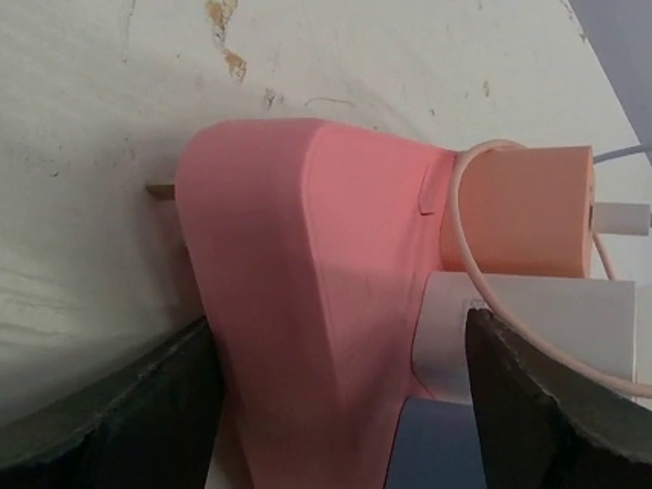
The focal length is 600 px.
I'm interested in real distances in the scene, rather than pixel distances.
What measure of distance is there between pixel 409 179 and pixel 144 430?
8.6 cm

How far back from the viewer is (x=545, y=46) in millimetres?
394

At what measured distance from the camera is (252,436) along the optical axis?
5.52 inches

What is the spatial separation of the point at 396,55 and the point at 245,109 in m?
0.092

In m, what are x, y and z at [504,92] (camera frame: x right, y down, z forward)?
(0.100, -0.085, 0.324)

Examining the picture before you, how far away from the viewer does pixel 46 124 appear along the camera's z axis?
12.4 cm

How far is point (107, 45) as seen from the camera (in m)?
0.136

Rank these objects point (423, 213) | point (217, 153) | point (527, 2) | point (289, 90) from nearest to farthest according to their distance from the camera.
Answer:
point (217, 153) → point (423, 213) → point (289, 90) → point (527, 2)

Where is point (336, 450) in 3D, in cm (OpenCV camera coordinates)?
(0.3, 4.4, 12.9)

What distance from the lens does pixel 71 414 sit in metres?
0.090

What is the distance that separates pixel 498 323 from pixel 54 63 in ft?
0.358

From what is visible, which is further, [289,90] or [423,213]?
[289,90]

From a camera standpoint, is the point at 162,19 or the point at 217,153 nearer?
the point at 217,153

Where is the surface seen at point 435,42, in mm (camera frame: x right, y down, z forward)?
(50, -91, 262)

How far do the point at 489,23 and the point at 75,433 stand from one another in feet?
0.986

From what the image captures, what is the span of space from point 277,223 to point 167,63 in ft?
0.205

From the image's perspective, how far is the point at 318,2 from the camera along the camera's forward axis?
0.197m

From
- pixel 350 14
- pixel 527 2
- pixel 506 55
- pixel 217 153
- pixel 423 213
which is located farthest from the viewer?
pixel 527 2

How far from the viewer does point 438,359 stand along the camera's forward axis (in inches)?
6.04

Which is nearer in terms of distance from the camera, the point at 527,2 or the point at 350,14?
the point at 350,14

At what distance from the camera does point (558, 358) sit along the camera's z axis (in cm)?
13.8

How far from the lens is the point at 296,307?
11.7 cm

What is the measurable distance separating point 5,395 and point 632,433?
0.350 ft
